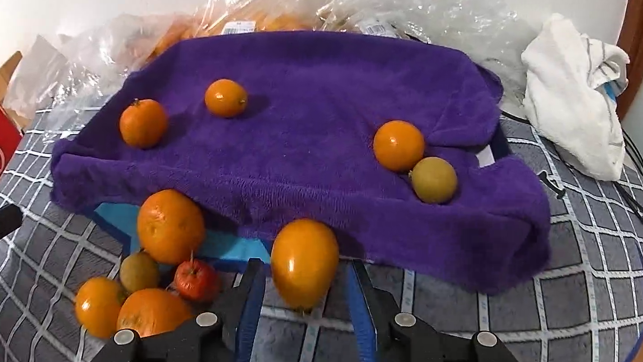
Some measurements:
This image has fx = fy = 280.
> A vertical partition drawn in the image halfway between the small red fruit at 197,280 and the yellowish fruit at 304,252 splits the picture in two. Which part holds the yellowish fruit at 304,252: right or left?
Right.
> If the robot exchanged the positions of the yellowish-green fruit at 139,268 and the yellowish fruit at 304,252, would the yellowish fruit at 304,252 appear on the right or left of the yellowish-green fruit at 139,268?
Left.
> Before grasping, the arm should get the small red fruit at 197,280 into the image centre. Should the camera yaw right or left?
Left.
> A card covers exactly one half of the image, right or left. Which half must it be if the yellowish-green fruit at 139,268 is hidden?
Left.
